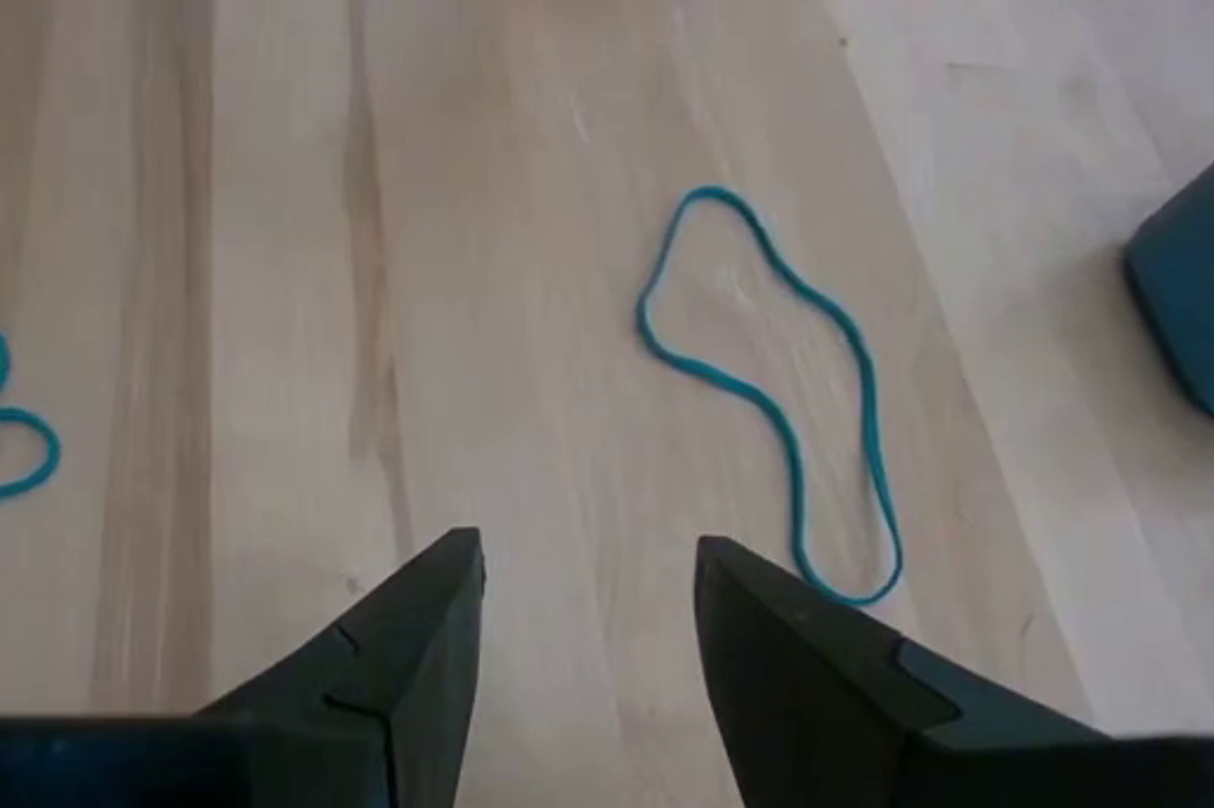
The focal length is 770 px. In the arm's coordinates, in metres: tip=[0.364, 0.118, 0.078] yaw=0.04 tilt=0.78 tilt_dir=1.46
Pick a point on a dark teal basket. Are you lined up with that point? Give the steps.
Dark teal basket: pixel (1210, 315)
Going straight down, the gripper lands at: (513, 647)
Offset right in the picture: about 0.237 m
Offset up in the picture: about 0.113 m
Picture right, in the arm's axes = (cos(yaw), sin(yaw)) = (cos(0.04), sin(0.04)) = (0.999, 0.040)
Picture up, in the arm's axes = (-sin(yaw), cos(yaw)) = (-0.040, 0.999)
Move = offset right * picture right + offset up * picture up = 0.237 * (0.999, 0.040) + 0.113 * (-0.040, 0.999) = (0.232, 0.122) m
New position = tip + move = (0.364, 0.118) + (0.232, 0.122) = (0.596, 0.240) m
Distance to move = sqrt(0.232^2 + 0.122^2) = 0.262 m
Lined up (within 0.02 m)? 0.262 >= 0.02, so no
